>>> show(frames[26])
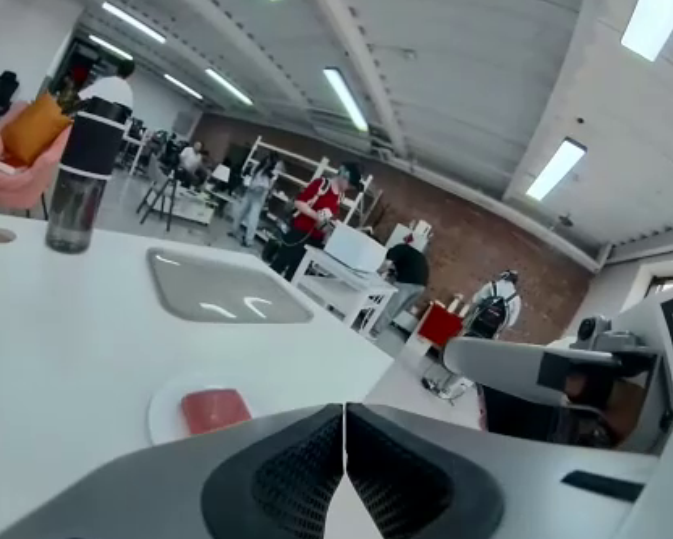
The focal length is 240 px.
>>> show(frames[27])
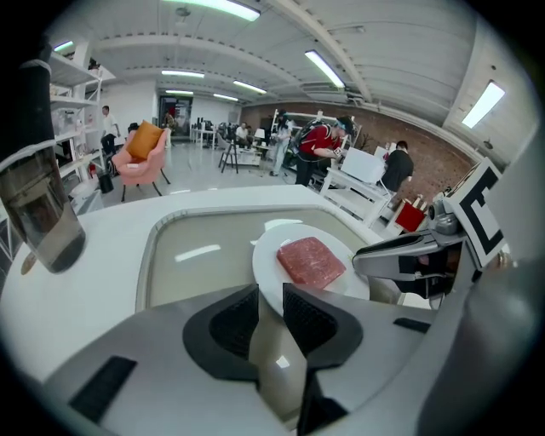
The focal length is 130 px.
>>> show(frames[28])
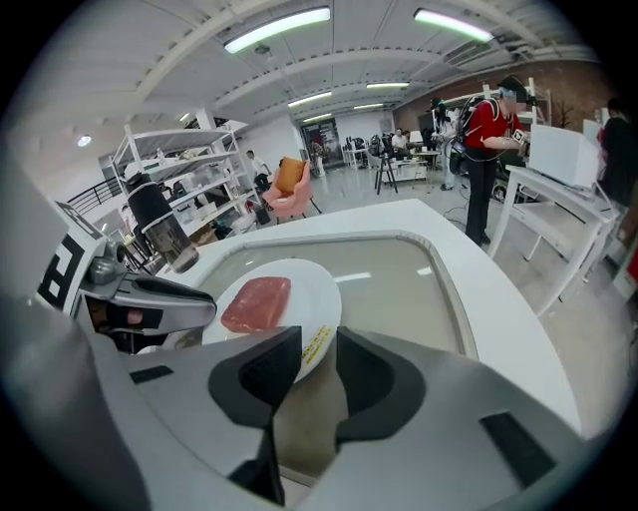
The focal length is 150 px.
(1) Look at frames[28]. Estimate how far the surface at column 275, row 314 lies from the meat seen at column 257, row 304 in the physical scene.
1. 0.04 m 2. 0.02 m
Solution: 2. 0.02 m
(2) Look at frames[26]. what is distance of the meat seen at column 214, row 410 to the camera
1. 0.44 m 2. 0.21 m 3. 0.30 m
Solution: 2. 0.21 m
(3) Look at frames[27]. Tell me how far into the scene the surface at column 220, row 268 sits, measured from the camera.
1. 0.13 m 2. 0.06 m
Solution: 1. 0.13 m
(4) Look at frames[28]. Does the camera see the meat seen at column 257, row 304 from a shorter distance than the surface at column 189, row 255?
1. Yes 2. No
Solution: 1. Yes
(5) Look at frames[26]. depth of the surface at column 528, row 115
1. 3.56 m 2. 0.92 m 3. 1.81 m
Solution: 3. 1.81 m
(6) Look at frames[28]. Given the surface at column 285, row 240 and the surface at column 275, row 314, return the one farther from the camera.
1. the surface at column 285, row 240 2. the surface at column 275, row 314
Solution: 1. the surface at column 285, row 240
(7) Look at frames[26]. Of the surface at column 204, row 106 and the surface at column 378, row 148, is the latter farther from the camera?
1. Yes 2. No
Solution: 2. No
